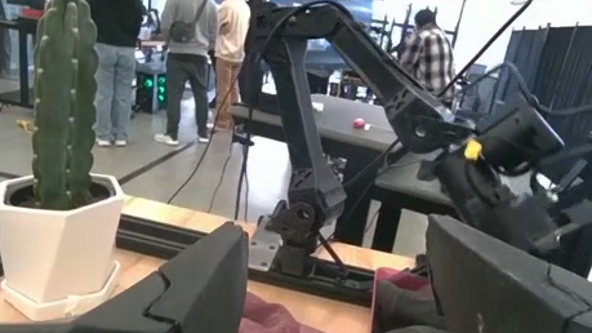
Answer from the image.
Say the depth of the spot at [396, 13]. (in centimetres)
528.7 cm
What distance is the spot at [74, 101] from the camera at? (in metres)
0.452 m
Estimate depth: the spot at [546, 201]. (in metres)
0.421 m
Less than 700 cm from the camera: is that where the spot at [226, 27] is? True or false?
true
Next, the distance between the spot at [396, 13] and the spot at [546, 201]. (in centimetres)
535.9 cm
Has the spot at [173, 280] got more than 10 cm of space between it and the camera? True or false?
false
